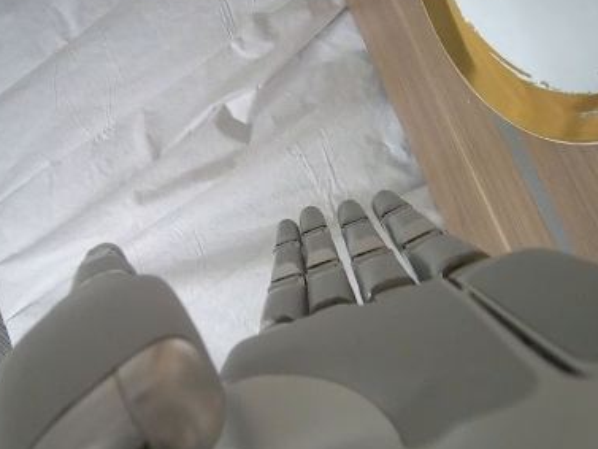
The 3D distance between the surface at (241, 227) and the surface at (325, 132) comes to 20.2 cm.
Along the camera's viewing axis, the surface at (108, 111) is 60.9 cm out.
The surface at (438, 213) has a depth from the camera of 58.3 cm.
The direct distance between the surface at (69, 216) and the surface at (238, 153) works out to 34.1 cm.
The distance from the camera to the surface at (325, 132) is 60.4 cm.
